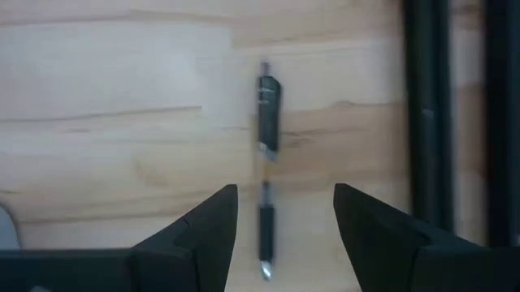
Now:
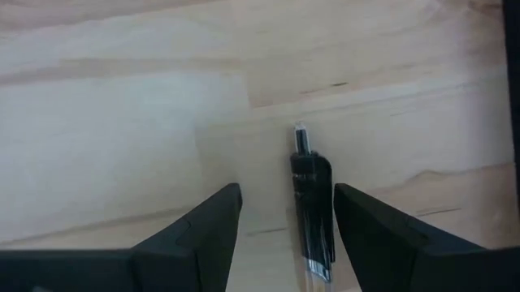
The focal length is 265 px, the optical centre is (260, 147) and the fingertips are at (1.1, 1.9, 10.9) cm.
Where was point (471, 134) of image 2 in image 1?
[375, 78]
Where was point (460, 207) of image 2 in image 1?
[365, 128]
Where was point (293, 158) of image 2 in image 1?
[256, 80]
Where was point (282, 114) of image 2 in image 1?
[252, 54]
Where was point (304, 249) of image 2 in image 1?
[259, 137]
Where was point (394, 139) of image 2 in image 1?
[324, 77]
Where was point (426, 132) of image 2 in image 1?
[345, 75]
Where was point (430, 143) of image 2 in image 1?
[347, 83]
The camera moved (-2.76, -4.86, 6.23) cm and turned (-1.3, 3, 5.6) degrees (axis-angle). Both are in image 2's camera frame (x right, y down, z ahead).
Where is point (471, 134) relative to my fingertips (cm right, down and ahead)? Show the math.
In image 1: (375, 78)
Lens distortion: small
Without the rotation = (375, 78) rotated by (1.3, -3, -5.6) degrees = (352, 63)
Parallax in x = 352 - 471 = -119 px
Pixels from centre = 352 - 260 = 92 px
Depth = (focal length × move right - pixels from centre × move ahead) / parallax = (265 × (-2.76) - 92 × 6.23) / (-119) = (-731.4 - 573.16) / (-119) = -1304.56 / (-119) = 11.0 cm
Right of the camera = (x - centre x) × depth / focal length = (471 - 260) × 11.0 / 265 = 8.8 cm
Down from the camera = (y - centre y) × depth / focal length = (134 - 147) × 11.0 / 265 = -0.5 cm
From the fingertips = (right, down, depth) - fingertips = (8.8, -0.5, 11.0) - (1.1, 1.9, 10.9) = (7.7, -2.4, 0.1) cm
If I closed now, would that point be between the fingertips? no
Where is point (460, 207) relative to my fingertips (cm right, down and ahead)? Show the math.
In image 1: (365, 128)
Lens distortion: small
Without the rotation = (365, 128) rotated by (1.3, -3, -5.6) degrees = (347, 113)
Parallax in x = 347 - 460 = -113 px
Pixels from centre = 347 - 260 = 87 px
Depth = (focal length × move right - pixels from centre × move ahead) / parallax = (265 × (-2.76) - 87 × 6.23) / (-113) = (-731.4 - 542.01) / (-113) = -1273.41 / (-113) = 11.3 cm
Right of the camera ≈ 8.7 cm
Down from the camera ≈ 2.6 cm
From the fingertips = (right, down, depth) - fingertips = (8.7, 2.6, 11.3) - (1.1, 1.9, 10.9) = (7.6, 0.7, 0.4) cm
If I closed now, would that point be between the fingertips? no
